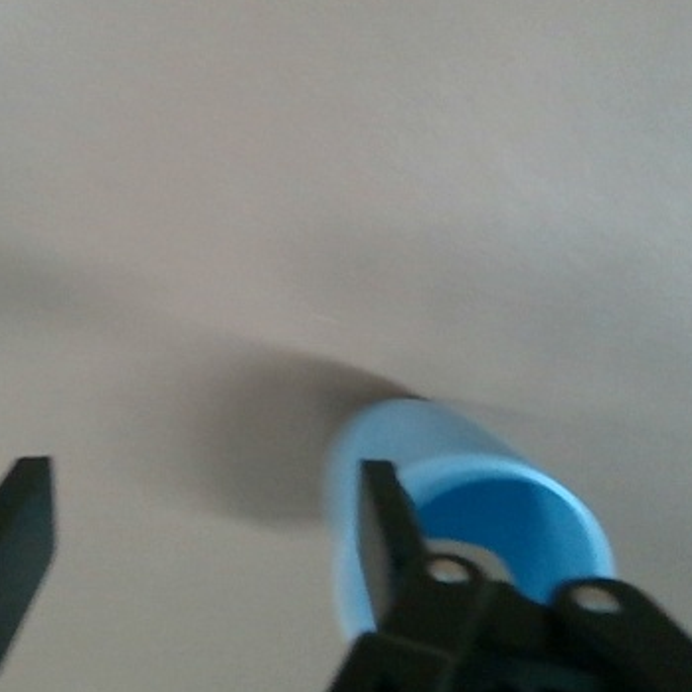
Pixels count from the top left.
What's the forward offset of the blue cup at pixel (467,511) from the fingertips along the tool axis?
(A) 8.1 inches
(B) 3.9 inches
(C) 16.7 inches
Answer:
(B)
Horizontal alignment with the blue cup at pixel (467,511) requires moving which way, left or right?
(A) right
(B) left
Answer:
(A)
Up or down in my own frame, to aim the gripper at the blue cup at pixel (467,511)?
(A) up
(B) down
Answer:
(B)
